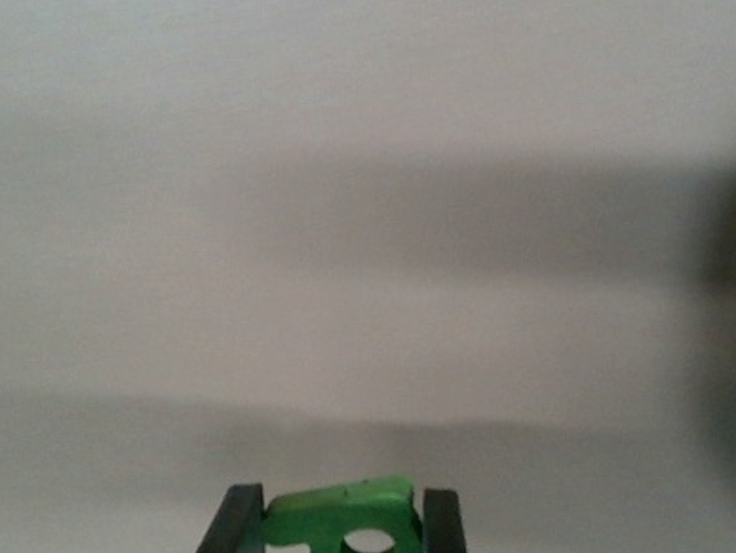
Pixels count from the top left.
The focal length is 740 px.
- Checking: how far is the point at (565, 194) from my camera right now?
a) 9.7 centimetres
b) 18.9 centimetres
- b)
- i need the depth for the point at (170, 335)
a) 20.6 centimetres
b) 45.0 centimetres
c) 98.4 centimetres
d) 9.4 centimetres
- a)
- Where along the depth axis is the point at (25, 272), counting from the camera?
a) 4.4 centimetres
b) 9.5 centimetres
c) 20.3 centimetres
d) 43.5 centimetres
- c)
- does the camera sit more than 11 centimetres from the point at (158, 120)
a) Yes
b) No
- a)
